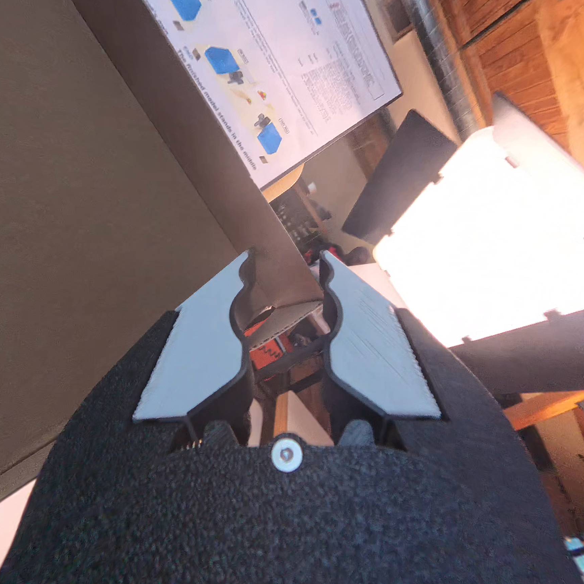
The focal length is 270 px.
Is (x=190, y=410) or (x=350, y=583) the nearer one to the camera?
(x=350, y=583)

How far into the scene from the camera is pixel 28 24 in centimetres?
13.5

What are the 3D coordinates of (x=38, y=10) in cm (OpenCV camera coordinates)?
(-13.4, -14.9, 13.6)

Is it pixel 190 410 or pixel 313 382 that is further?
pixel 313 382

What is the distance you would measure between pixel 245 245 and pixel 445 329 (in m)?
0.38

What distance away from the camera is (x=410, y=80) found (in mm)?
3056

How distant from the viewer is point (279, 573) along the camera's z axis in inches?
1.59

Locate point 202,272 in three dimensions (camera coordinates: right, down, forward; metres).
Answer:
(-0.058, -0.013, 0.174)

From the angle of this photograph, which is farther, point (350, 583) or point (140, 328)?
point (140, 328)

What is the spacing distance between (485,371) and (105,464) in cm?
44.4

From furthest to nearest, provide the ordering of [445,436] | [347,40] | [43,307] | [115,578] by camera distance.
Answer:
[347,40] > [43,307] > [445,436] > [115,578]

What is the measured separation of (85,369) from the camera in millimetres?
151

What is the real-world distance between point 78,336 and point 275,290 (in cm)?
11.1

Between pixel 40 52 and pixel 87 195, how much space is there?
0.249 ft

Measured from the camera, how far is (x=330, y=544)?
0.04m

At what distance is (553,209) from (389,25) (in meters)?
3.96

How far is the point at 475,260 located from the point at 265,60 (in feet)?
1.10

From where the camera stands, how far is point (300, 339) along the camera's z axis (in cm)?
236.5

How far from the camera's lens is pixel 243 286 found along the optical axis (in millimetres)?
105

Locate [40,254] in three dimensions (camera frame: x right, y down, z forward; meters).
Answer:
(-0.133, -0.020, 0.141)

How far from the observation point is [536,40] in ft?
7.64

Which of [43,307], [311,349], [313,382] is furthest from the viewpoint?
[313,382]

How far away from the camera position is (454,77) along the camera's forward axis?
2316 mm
